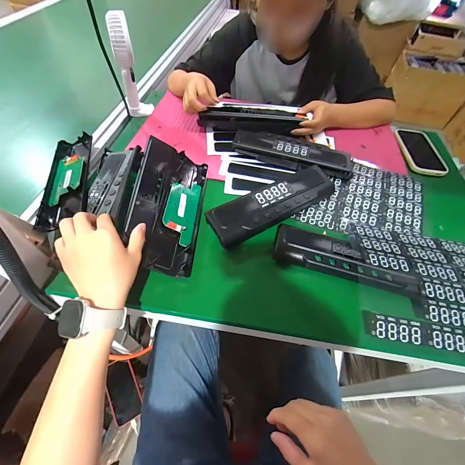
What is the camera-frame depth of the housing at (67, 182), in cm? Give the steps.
Opposite edges: (84, 132), (56, 230)
Physical size parallel to the image plane ~ 18.8 cm
Size in the image = sqrt((84 - 56)**2 + (230 - 132)**2) = 102 px
Focal length ~ 250 px
Depth = focal length * physical size / size in the image = 250 * 18.8 / 102 = 46.1 cm
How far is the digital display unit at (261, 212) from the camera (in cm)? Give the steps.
Opposite edges: (214, 232), (324, 173)
Physical size parallel to the image plane ~ 22.7 cm
Size in the image = sqrt((324 - 214)**2 + (232 - 173)**2) = 125 px
Depth = focal length * physical size / size in the image = 250 * 22.7 / 125 = 45.4 cm
